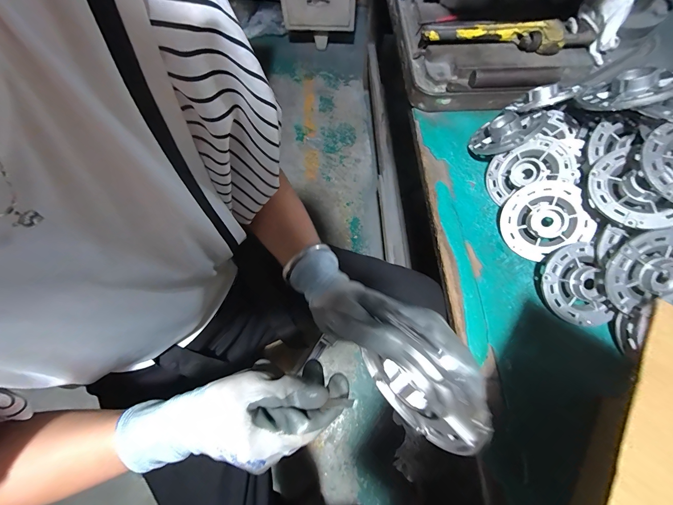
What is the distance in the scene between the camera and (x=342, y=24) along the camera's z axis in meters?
1.48

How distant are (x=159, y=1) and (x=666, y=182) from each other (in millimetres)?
508

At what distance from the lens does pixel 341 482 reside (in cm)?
91.4

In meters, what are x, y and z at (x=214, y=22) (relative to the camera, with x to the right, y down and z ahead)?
(-0.071, -0.133, 0.170)

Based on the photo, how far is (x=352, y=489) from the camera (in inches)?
35.68

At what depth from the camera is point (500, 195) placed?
0.46 meters

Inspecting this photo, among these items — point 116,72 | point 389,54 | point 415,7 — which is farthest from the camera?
point 389,54

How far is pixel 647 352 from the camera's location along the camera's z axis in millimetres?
186

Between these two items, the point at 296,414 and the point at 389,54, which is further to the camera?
the point at 389,54

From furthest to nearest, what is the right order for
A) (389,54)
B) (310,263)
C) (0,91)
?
(389,54), (310,263), (0,91)

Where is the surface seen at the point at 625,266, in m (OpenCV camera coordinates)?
(0.349, 0.017, 0.355)

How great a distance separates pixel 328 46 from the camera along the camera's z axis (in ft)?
5.46

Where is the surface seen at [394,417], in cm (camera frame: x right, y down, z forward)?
(16.4, 46.5, 83.1)

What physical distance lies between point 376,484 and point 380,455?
0.08m

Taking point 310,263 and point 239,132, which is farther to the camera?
point 310,263

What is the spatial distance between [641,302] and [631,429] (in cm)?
30.0

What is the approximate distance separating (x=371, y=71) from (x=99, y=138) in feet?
4.46

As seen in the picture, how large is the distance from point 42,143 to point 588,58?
757 mm

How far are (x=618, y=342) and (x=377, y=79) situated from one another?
1.23 meters

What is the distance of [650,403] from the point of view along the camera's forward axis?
0.565ft

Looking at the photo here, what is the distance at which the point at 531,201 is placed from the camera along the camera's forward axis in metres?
0.42

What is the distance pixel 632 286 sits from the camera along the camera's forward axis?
36.0 centimetres

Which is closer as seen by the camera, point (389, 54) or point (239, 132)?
point (239, 132)
